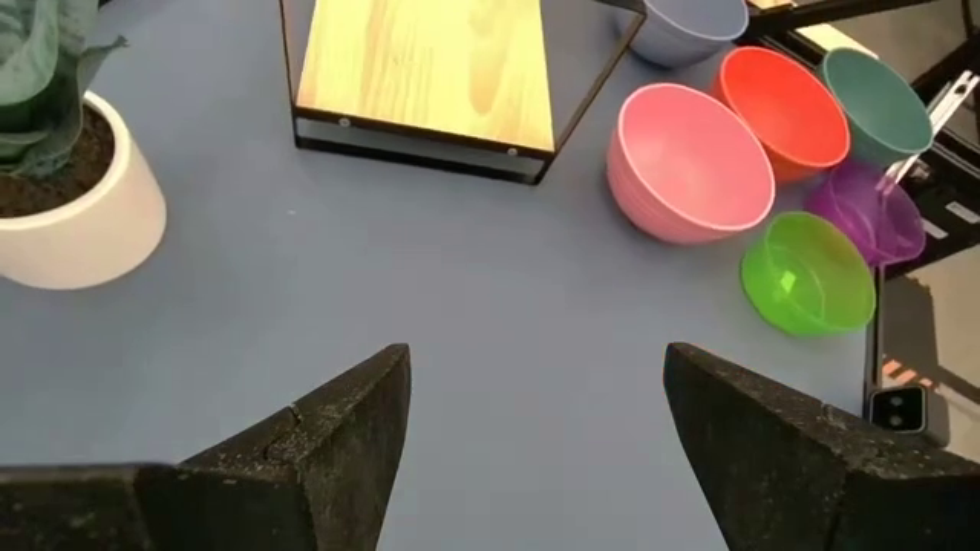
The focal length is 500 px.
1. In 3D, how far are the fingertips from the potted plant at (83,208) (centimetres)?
25.9 centimetres
